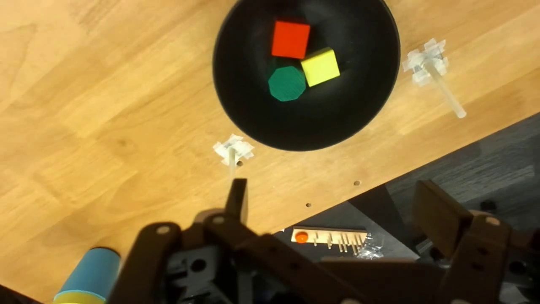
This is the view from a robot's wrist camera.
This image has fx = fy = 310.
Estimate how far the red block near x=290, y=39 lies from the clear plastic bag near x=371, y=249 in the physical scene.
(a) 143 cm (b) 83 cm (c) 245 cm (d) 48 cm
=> b
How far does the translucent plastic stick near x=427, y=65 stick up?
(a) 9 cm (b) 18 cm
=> a
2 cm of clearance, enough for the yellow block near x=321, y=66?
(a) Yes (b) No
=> b
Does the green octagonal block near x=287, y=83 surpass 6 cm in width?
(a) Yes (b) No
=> b
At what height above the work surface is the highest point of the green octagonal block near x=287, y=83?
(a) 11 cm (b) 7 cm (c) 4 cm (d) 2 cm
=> c
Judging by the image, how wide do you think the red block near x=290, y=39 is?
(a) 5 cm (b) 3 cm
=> b
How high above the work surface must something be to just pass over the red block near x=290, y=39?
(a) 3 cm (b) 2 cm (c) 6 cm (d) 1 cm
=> a
